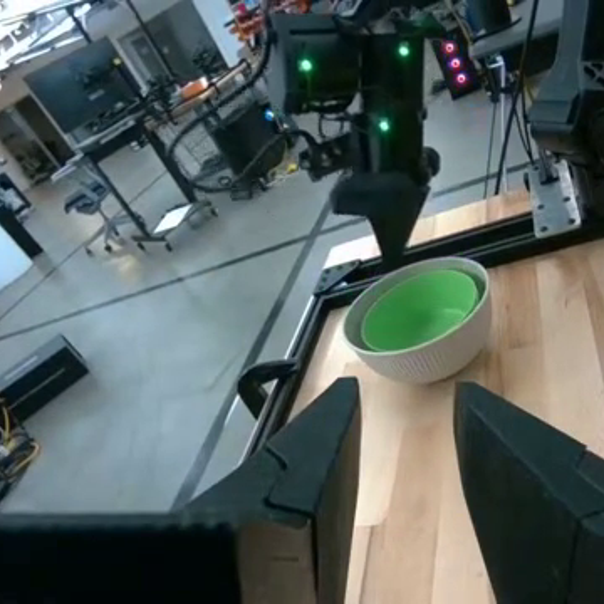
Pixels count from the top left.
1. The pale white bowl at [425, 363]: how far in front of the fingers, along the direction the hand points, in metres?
Still 0.337 m.
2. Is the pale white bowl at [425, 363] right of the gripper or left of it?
Easy: right.
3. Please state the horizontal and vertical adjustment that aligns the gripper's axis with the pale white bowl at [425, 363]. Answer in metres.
Shift 0.049 m right and 0.154 m down.
